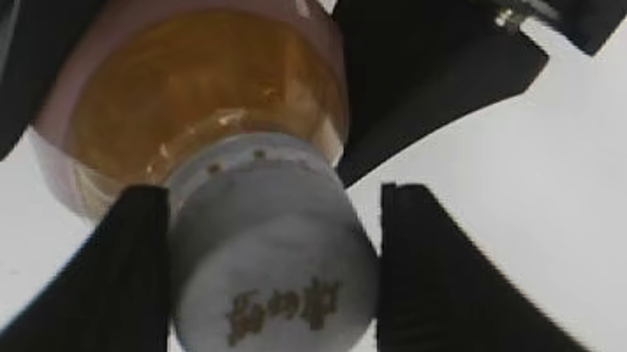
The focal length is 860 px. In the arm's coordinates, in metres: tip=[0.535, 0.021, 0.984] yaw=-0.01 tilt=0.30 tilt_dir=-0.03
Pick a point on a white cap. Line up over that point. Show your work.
White cap: pixel (273, 280)
Spot straight below the gripper: (277, 254)
Offset right in the image ≈ -0.002 m
Offset up in the image ≈ 0.001 m
Image right, in the arm's axes = (cos(yaw), sin(yaw)) = (cos(-0.01), sin(-0.01)) = (1.000, -0.010)
Image up, in the arm's axes = (-sin(yaw), cos(yaw)) = (0.010, 1.000)
Move = offset right * image right + offset up * image up = -0.002 * (1.000, -0.010) + 0.001 * (0.010, 1.000) = (-0.002, 0.001) m
Goal = tip + move = (0.535, 0.021) + (-0.002, 0.001) = (0.533, 0.022) m
Distance to move = sqrt((-0.002)^2 + 0.001^2) = 0.002 m
Lined up before moving (within 0.02 m)? 0.002 < 0.02, so yes
